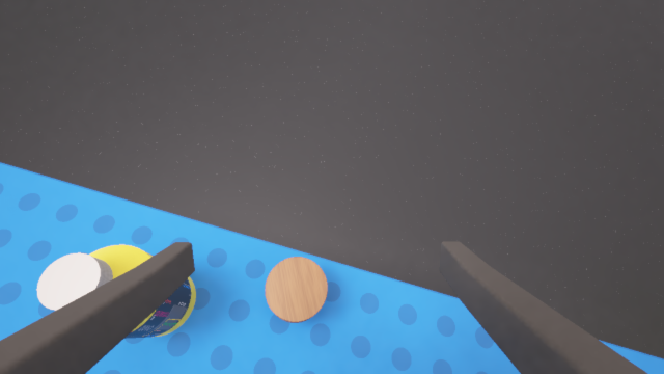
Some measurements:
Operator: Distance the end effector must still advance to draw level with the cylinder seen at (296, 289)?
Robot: Around 10.8 cm to go.
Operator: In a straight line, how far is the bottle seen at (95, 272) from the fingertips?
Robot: roughly 13.2 cm
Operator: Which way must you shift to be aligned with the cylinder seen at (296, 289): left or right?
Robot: My answer: left.
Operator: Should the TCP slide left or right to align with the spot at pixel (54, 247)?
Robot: Left, as far as I can tell.
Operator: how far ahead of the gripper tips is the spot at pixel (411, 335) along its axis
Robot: I'd say 13.9 cm.
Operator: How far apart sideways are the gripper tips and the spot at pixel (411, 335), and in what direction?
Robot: My estimate is 8.1 cm right.
